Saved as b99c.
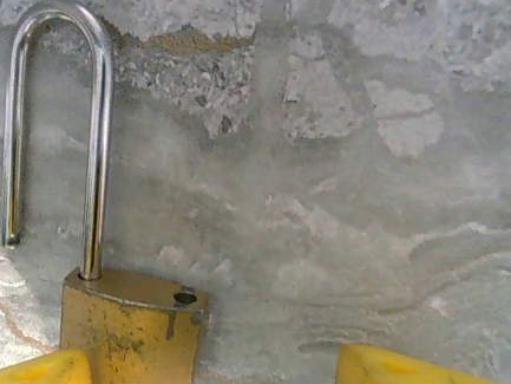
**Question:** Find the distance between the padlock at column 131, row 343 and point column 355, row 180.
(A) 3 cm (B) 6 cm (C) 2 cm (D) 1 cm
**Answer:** (B) 6 cm

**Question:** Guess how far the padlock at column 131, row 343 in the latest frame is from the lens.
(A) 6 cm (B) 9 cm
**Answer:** (B) 9 cm

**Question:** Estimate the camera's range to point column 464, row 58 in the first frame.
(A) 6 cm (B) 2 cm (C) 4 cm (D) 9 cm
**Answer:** (D) 9 cm

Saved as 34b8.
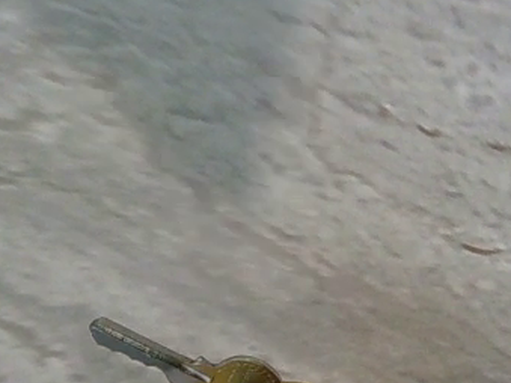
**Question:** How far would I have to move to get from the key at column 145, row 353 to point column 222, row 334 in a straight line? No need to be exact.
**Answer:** 2 cm

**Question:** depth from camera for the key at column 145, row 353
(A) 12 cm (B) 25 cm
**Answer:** (A) 12 cm

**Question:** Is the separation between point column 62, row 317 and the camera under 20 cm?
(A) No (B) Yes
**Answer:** (B) Yes

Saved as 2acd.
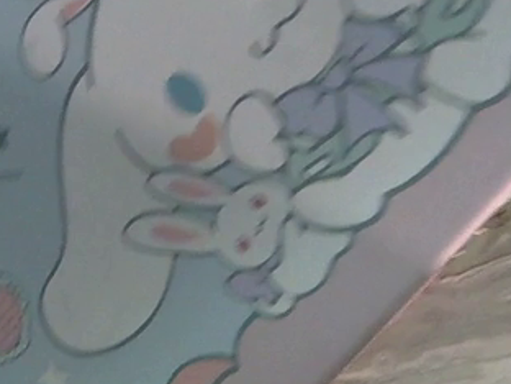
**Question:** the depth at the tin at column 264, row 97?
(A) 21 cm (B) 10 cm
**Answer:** (B) 10 cm

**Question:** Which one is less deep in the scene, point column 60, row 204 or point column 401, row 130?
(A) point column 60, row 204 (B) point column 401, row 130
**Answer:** (B) point column 401, row 130

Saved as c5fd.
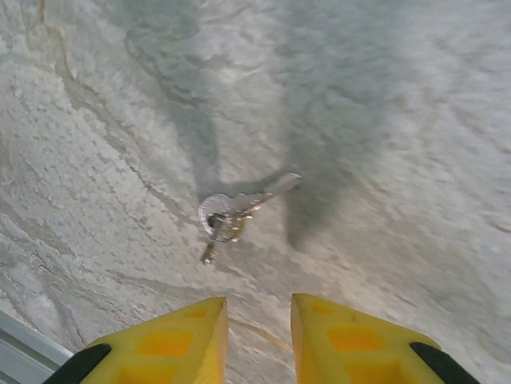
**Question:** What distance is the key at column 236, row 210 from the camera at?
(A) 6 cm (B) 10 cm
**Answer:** (B) 10 cm

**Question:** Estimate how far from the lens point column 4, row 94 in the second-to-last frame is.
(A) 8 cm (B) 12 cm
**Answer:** (B) 12 cm

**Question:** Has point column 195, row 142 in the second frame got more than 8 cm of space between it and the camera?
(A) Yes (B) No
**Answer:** (A) Yes

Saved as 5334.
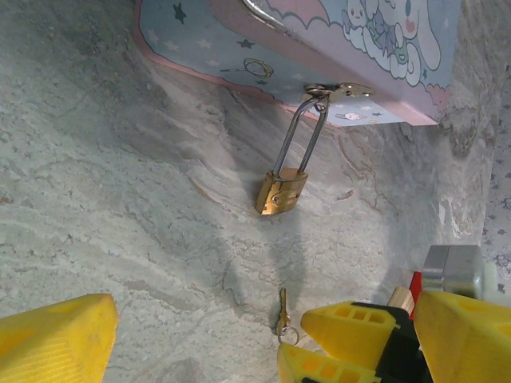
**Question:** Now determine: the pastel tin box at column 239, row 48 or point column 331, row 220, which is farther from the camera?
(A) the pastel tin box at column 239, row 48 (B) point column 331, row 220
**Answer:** (B) point column 331, row 220

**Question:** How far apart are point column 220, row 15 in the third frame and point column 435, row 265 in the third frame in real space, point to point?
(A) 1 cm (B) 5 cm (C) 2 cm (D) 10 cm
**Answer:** (B) 5 cm

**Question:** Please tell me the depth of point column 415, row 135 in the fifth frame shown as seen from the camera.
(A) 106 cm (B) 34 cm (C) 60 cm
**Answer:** (B) 34 cm

